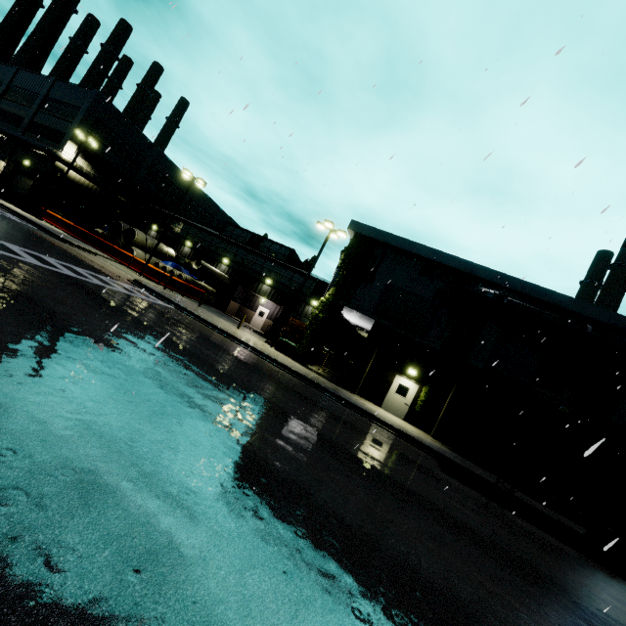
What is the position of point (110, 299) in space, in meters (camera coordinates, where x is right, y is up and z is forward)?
(-8.09, 0.53, 12.48)

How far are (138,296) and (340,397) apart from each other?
1198 cm

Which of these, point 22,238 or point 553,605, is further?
point 22,238

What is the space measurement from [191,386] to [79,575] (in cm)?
527

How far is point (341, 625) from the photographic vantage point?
3.11 m

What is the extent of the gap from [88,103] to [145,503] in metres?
44.8

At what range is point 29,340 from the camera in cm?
568

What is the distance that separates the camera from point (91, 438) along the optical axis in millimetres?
3949

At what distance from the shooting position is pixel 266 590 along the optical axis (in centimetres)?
307

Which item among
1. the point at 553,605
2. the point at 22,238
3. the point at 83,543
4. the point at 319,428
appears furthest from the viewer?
the point at 22,238

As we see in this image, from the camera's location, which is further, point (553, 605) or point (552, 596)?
point (552, 596)

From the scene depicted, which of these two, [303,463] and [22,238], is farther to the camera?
[22,238]

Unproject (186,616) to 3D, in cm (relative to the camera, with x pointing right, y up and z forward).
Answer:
(-100, -240, 247)

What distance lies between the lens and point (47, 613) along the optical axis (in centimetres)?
207

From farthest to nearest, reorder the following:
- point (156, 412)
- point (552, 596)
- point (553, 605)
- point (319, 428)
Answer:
1. point (319, 428)
2. point (552, 596)
3. point (553, 605)
4. point (156, 412)

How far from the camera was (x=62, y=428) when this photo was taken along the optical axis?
3.86 metres

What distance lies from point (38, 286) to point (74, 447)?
8210 millimetres

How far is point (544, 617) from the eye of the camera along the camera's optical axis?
17.2 ft

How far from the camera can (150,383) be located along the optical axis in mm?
6484

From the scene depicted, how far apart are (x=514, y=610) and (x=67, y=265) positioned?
1953 cm

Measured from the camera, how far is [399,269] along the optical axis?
21.5m

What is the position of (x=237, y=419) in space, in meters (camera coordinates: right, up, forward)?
(-1.69, -2.37, 6.98)

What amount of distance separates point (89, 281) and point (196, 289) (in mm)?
15825
